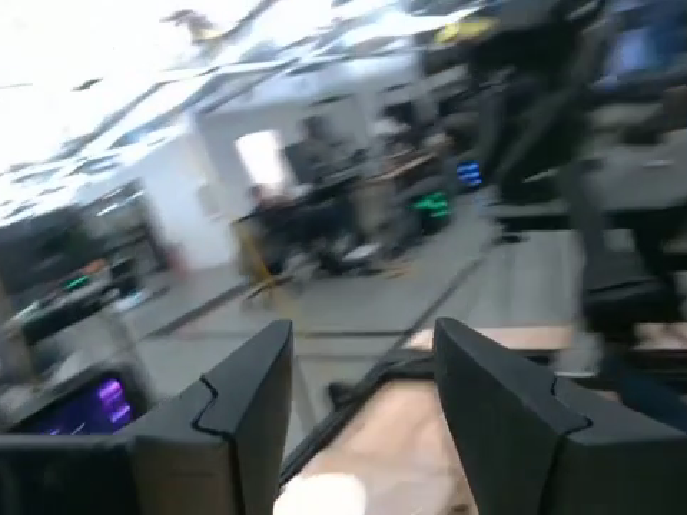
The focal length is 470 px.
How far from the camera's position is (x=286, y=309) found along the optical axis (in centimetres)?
455.3

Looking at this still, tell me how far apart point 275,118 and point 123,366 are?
3.762 meters

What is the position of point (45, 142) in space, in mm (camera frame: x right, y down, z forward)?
(-2593, -1002, 3889)

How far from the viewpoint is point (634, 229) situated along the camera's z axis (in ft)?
2.902

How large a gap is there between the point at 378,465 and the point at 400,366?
0.905ft

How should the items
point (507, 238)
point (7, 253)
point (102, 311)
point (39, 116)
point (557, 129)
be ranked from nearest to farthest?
point (557, 129) < point (507, 238) < point (7, 253) < point (102, 311) < point (39, 116)

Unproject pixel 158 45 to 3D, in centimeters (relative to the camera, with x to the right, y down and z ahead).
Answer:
(-193.6, -221.8, 474.1)

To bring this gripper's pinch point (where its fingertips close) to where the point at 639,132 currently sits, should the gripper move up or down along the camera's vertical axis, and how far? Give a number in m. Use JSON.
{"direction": "up", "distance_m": 0.113}

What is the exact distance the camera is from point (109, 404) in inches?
84.09

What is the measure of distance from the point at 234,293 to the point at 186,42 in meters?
2.777

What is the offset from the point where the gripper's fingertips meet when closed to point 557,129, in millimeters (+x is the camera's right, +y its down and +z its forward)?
(155, -116, 245)

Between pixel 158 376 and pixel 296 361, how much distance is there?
127.7 cm

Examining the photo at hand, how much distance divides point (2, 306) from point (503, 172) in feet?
8.944

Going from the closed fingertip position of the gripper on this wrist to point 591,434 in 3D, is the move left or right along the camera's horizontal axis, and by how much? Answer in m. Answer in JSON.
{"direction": "right", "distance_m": 0.026}

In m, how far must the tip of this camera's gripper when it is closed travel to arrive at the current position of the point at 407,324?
3.308

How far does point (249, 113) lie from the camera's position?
526.0cm

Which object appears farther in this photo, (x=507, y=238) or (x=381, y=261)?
(x=381, y=261)

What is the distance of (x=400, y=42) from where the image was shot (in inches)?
213.76

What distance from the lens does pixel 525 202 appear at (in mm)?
1124

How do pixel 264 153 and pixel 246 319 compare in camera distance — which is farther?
pixel 264 153

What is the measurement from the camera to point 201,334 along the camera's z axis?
446.8 cm

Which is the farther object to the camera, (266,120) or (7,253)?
(266,120)

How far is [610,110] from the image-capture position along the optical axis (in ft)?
1.136

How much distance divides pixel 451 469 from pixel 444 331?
0.540 metres

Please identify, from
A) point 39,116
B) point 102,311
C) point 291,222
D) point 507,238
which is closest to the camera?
point 507,238

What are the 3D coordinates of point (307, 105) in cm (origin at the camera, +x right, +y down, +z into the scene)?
(-42.5, -175.1, 532.5)

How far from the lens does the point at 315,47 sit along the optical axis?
5263 mm
